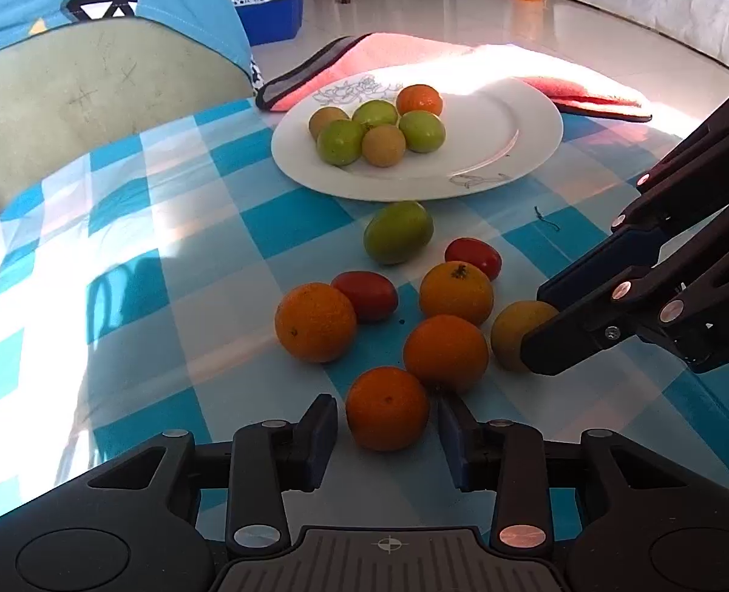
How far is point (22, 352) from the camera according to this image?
0.222 metres

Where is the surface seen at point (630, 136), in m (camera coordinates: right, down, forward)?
(0.212, -0.129, 0.301)

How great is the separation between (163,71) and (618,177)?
1.321 ft

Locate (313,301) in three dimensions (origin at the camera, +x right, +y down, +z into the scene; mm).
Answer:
(-20, 2, 181)

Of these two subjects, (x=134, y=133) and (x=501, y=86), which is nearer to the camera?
(x=501, y=86)

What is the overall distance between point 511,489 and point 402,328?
0.128 m

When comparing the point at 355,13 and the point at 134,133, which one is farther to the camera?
the point at 355,13

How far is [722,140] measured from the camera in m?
0.117

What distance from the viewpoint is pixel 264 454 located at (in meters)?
0.091

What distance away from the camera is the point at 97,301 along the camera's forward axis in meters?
0.240

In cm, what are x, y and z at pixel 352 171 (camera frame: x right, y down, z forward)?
(-0.8, -7.7, 27.5)

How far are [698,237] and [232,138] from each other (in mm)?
355

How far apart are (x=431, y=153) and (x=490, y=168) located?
4.8 cm

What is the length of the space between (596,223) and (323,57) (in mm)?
315

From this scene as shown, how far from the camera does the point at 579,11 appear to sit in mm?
1755

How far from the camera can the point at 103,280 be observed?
9.90 inches

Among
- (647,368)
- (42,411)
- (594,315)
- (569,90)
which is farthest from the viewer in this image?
(569,90)

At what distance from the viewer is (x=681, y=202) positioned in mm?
133

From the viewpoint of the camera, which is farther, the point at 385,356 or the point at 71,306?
the point at 71,306

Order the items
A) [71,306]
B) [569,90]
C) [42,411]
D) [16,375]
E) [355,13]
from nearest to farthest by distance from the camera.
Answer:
1. [42,411]
2. [16,375]
3. [71,306]
4. [569,90]
5. [355,13]

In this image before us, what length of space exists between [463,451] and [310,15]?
7.433 feet

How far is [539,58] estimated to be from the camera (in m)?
0.333

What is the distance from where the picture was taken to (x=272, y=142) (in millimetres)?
303
